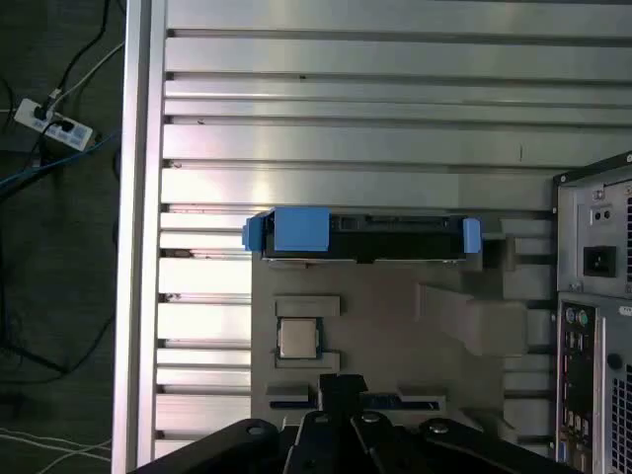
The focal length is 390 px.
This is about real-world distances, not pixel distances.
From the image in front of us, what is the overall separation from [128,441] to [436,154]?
0.37 m

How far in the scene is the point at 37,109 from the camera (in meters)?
1.16

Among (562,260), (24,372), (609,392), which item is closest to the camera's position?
(609,392)

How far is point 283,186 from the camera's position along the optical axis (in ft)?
1.15

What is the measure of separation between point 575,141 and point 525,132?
4.6 centimetres

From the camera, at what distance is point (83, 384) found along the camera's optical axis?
117.3 cm

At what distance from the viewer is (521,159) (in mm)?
350

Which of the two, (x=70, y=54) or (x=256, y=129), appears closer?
(x=256, y=129)

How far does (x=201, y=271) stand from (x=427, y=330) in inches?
7.98

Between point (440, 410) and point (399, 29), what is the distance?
332 millimetres

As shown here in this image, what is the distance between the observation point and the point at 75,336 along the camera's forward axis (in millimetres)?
1174

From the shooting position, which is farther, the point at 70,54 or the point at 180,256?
the point at 70,54

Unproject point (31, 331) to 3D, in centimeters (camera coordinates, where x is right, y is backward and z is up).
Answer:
(-85.0, -116.5, -27.0)

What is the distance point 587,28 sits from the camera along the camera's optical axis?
0.35m

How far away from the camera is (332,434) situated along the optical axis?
0.11m

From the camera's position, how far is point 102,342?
3.864 feet

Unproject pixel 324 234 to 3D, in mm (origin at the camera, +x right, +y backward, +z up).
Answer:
(5, -187, 3)

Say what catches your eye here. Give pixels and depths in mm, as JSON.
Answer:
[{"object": "disk", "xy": [366, 237], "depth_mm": 192}, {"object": "grey holder", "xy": [395, 316], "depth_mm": 336}]
